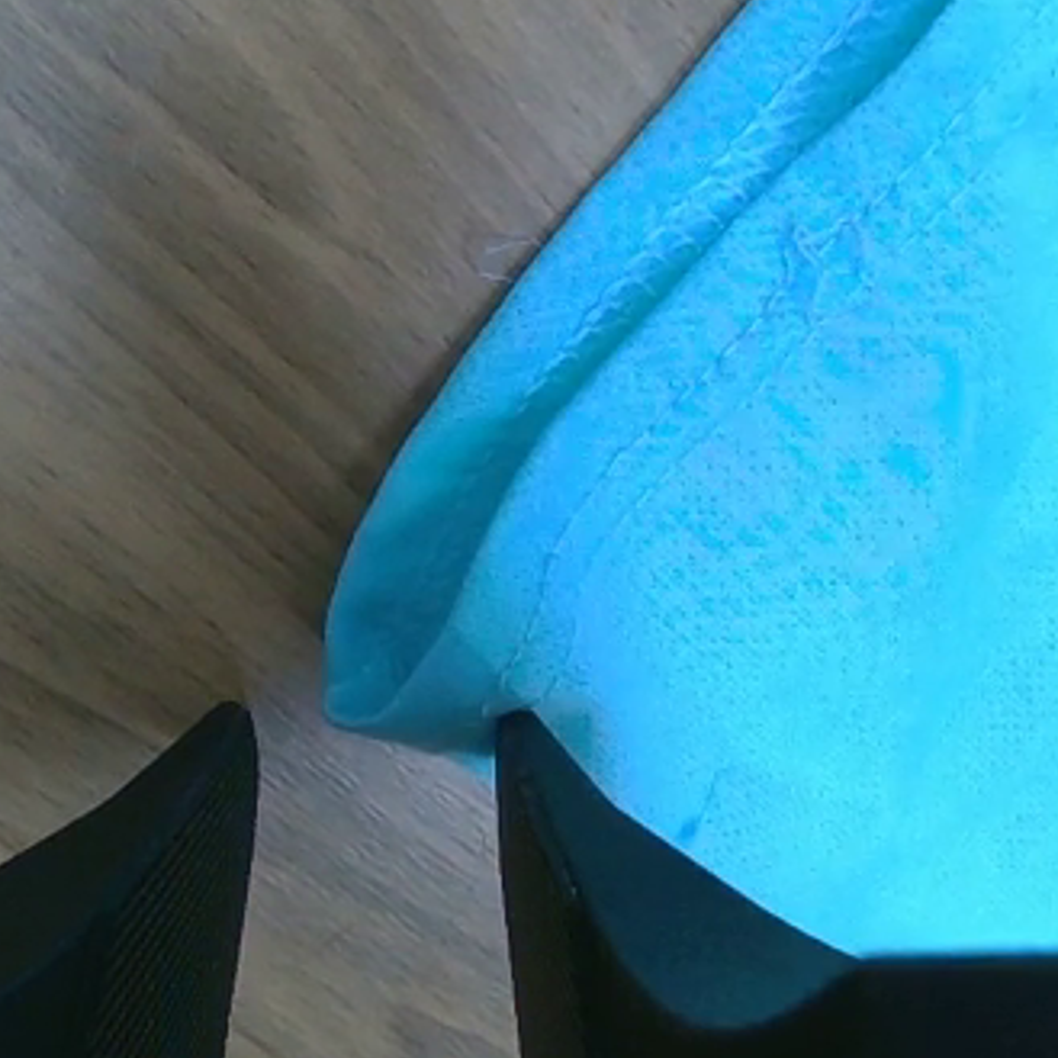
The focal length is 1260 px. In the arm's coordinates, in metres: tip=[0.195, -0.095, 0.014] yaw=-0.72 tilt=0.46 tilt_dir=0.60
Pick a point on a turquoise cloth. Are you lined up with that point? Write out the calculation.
Turquoise cloth: pixel (930, 483)
Spot straight below the gripper: (365, 736)
Gap right in the image: about 0.067 m
Gap up in the image: about 0.028 m
Image right, in the arm's axes = (cos(yaw), sin(yaw)) = (cos(-0.72), sin(-0.72)) = (0.752, -0.659)
Image up, in the arm's axes = (-sin(yaw), cos(yaw)) = (0.659, 0.752)
Move = gap right * image right + gap up * image up = 0.067 * (0.752, -0.659) + 0.028 * (0.659, 0.752) = (0.069, -0.023) m
Goal = tip + move = (0.195, -0.095) + (0.069, -0.023) = (0.264, -0.118) m
Distance to move = sqrt(0.069^2 + (-0.023)^2) = 0.073 m
Lined up (within 0.02 m)? 0.073 >= 0.02, so no
